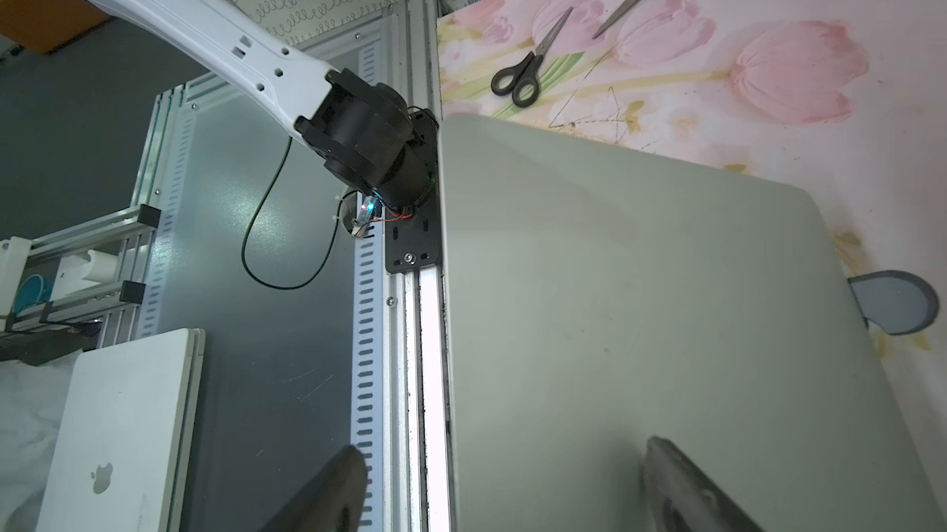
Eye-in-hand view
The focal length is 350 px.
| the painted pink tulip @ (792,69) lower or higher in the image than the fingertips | higher |
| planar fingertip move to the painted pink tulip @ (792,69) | right by 279 millimeters, up by 90 millimeters |
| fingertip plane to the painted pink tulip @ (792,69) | 324 millimeters |
